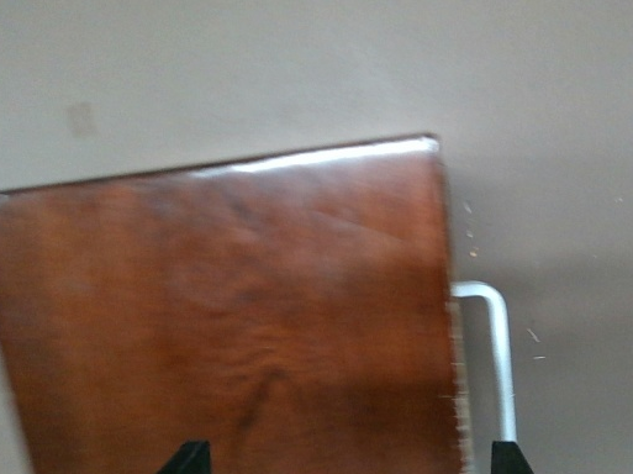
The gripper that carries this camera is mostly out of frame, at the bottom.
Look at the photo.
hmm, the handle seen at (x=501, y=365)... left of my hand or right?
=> Right
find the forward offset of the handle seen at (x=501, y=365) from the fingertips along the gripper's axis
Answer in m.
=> 0.306 m
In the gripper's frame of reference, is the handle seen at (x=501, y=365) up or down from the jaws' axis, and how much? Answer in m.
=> 0.058 m down
